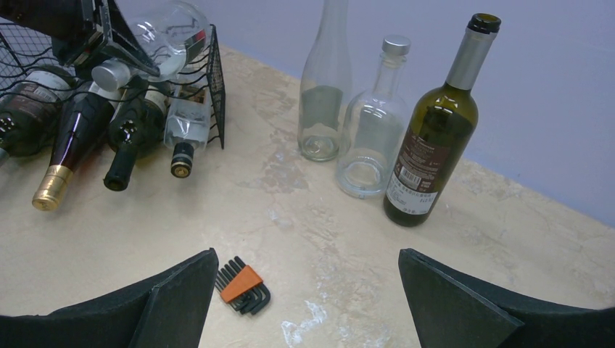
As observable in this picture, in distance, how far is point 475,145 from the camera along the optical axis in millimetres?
593

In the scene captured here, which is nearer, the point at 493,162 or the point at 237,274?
the point at 237,274

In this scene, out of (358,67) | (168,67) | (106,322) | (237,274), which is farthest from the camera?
(358,67)

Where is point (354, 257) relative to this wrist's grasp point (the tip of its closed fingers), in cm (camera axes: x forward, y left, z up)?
(29.1, -5.9, -7.4)

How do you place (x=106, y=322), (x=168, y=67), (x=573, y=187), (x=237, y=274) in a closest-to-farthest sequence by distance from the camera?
(x=106, y=322), (x=237, y=274), (x=168, y=67), (x=573, y=187)

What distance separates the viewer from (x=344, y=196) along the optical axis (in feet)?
1.691

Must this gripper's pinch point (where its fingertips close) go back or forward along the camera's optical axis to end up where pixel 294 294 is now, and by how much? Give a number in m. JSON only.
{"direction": "forward", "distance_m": 0.248}

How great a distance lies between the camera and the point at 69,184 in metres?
0.492

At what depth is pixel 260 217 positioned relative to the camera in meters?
0.475

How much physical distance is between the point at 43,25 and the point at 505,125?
662 mm

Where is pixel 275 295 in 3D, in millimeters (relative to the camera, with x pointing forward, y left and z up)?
(391, 47, -146)

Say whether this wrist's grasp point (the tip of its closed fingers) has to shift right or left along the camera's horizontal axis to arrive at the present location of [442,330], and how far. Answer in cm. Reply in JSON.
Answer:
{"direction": "right", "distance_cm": 4.3}

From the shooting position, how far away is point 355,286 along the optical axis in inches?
16.01

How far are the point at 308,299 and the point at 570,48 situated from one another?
0.499 meters

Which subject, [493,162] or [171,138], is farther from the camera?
[493,162]

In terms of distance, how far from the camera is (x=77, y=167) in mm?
476

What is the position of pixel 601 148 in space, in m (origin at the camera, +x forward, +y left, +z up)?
(0.472, -0.438, 0.045)

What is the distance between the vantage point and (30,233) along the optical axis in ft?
1.402

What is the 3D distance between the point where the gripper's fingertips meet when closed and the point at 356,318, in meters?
0.273

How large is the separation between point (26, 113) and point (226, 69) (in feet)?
1.366

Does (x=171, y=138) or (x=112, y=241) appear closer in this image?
(x=112, y=241)

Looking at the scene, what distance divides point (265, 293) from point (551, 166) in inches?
20.12

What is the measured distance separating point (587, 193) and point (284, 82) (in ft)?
2.077

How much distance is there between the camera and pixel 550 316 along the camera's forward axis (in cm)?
5.5

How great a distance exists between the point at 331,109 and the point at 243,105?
262 mm

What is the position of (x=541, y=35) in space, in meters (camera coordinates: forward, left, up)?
(0.451, -0.331, 0.206)

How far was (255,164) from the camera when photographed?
0.555 meters
